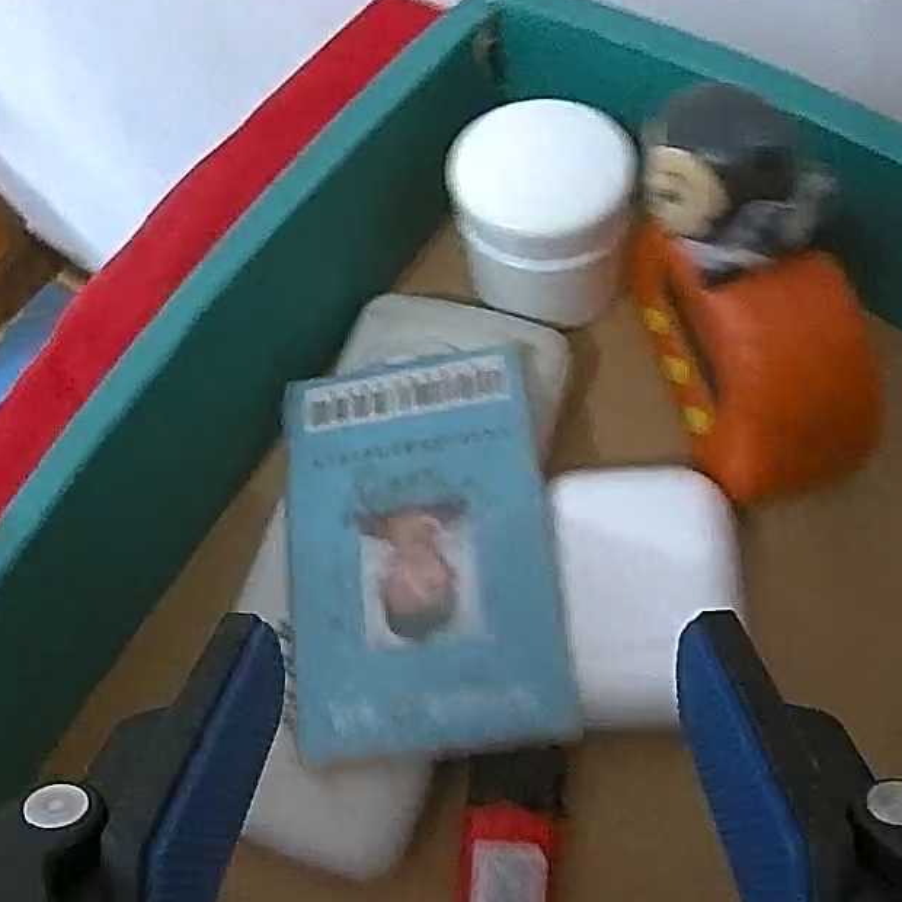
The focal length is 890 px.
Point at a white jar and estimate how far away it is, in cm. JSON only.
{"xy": [539, 204], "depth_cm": 20.3}
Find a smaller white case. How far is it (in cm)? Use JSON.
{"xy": [645, 589], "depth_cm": 18.8}
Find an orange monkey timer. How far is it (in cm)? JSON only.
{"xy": [754, 357], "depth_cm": 17.3}
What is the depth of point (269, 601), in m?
0.20
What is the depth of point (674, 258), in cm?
18.8
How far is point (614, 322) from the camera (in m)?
0.23
